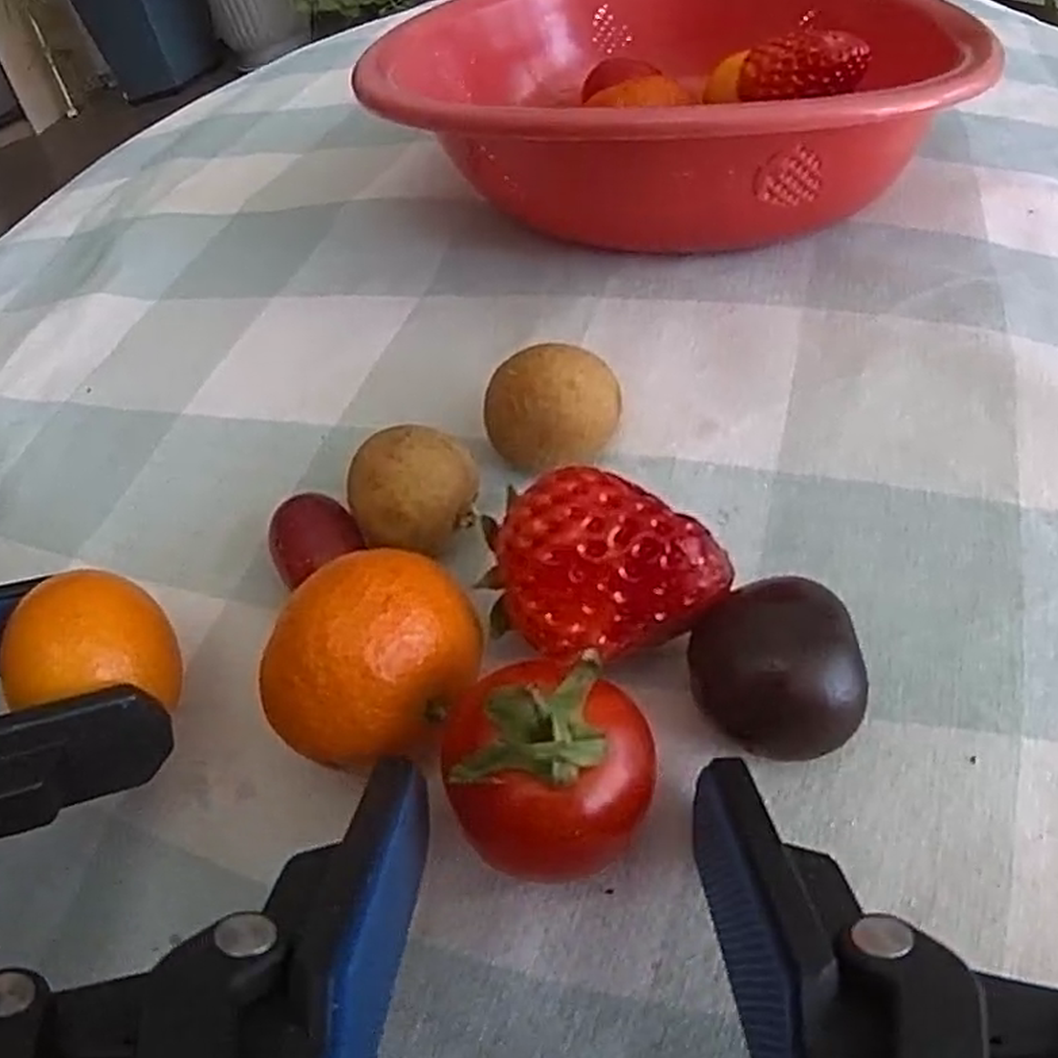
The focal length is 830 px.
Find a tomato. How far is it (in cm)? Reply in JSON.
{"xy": [547, 758], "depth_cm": 10.4}
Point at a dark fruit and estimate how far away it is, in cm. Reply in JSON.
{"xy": [771, 660], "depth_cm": 12.0}
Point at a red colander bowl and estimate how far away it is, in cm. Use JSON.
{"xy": [486, 68], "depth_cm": 26.2}
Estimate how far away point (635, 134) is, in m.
0.15
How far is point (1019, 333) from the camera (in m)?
0.18
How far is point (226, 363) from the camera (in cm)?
22.8
